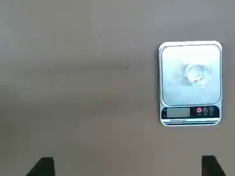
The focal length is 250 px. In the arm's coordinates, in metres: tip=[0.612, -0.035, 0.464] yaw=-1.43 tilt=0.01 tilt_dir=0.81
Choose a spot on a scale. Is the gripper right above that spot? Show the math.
Scale: pixel (189, 83)
Going straight down, the gripper lands at: (142, 72)
Offset right in the image ≈ 0.108 m
Offset up in the image ≈ -0.023 m
Image right, in the arm's axes = (cos(yaw), sin(yaw)) = (cos(-1.43), sin(-1.43)) = (0.140, -0.990)
Image up, in the arm's axes = (-sin(yaw), cos(yaw)) = (0.990, 0.140)
Move = offset right × image right + offset up × image up = 0.108 × (0.140, -0.990) + (-0.023) × (0.990, 0.140) = (-0.008, -0.110) m
Goal = tip + move = (0.612, -0.035) + (-0.008, -0.110) = (0.604, -0.145) m
Distance to move = √((-0.008)² + (-0.110)²) = 0.110 m
Lined up (within 0.02 m)? 0.110 ≥ 0.02, so no
